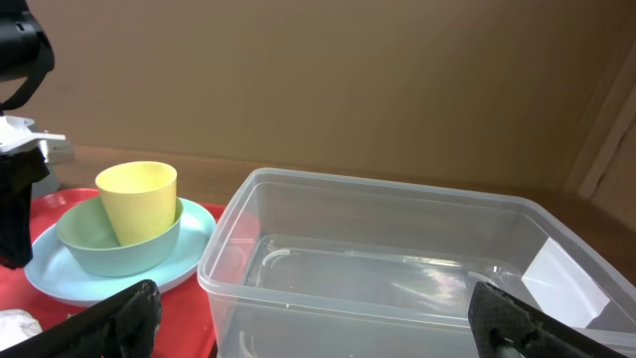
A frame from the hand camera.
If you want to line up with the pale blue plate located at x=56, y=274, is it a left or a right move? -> left
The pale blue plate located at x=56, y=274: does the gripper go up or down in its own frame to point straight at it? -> down
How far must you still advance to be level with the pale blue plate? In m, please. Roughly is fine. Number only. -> 0.17
